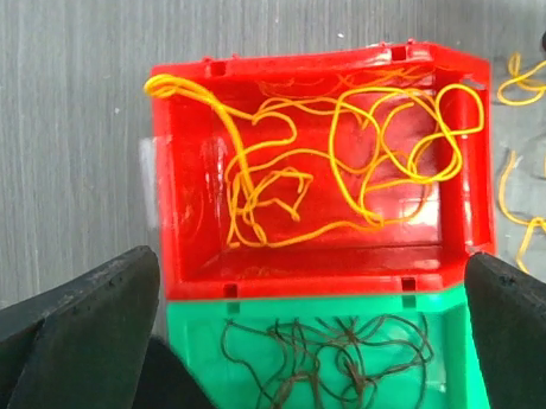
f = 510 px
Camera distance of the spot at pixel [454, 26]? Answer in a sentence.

The scene depth at the spot at pixel [454, 26] is 31 centimetres.

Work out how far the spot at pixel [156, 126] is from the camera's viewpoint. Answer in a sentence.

From the viewpoint of this photo, the spot at pixel [156, 126] is 26 centimetres away.

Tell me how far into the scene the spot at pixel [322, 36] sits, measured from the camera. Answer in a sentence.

The picture puts the spot at pixel [322, 36] at a depth of 32 centimetres.

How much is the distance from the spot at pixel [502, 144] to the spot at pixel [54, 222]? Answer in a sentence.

The direct distance between the spot at pixel [502, 144] and the spot at pixel [54, 222] works out to 30 centimetres.

